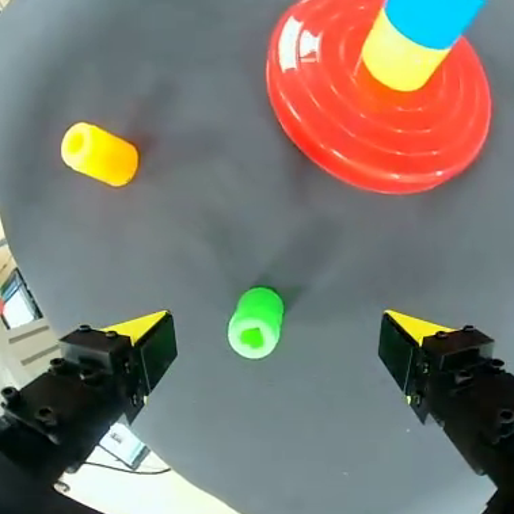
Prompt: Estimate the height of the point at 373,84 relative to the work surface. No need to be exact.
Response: about 1 inch

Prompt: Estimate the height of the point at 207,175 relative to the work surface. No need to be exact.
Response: about 0 inches

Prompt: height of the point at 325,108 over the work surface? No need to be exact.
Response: about 1 inch

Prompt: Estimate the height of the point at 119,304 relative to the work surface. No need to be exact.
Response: about 0 inches

